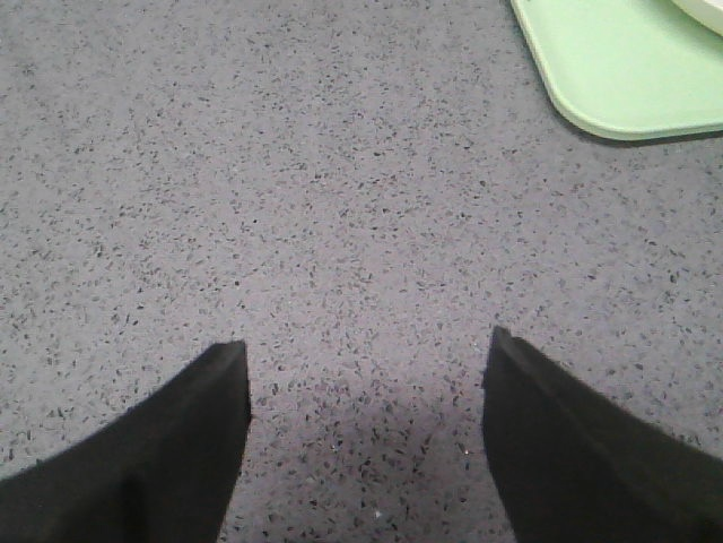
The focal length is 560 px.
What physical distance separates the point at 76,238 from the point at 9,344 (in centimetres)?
5.3

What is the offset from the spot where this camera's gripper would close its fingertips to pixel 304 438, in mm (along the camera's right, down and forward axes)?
(-21, 38, 93)

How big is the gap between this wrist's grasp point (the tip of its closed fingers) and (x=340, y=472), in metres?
0.10

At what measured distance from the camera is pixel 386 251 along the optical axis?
0.816 feet

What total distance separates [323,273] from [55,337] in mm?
113

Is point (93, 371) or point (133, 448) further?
point (93, 371)

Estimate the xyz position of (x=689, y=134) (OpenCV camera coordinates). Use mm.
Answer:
(162, -57, 279)

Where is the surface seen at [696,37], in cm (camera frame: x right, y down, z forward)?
(18.5, -11.7, 31.1)

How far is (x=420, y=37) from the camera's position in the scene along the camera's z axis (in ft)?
1.05

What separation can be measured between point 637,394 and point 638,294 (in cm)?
4.3

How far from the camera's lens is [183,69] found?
0.31 metres

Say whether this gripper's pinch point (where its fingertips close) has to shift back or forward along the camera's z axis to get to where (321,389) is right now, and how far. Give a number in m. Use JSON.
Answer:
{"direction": "forward", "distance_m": 0.101}

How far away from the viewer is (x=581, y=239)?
25.1 centimetres

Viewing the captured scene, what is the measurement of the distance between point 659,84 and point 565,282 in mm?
133

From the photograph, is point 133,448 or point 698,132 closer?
point 133,448

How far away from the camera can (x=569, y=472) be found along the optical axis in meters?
0.07

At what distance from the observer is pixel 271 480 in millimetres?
202

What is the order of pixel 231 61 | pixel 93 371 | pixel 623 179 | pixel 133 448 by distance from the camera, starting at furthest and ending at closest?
pixel 231 61
pixel 623 179
pixel 93 371
pixel 133 448

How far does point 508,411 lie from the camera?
0.329 feet

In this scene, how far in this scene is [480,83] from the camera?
0.30m

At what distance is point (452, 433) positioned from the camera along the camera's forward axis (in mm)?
209

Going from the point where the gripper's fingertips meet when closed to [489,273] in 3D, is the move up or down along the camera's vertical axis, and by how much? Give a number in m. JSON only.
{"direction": "up", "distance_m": 0.022}

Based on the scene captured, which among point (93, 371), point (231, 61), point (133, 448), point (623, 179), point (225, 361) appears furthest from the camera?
point (231, 61)

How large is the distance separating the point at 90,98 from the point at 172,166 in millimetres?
70

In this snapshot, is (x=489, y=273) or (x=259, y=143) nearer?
(x=489, y=273)

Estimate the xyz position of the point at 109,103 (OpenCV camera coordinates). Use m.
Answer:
(-0.135, -0.077, 0.299)

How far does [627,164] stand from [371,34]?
157 mm
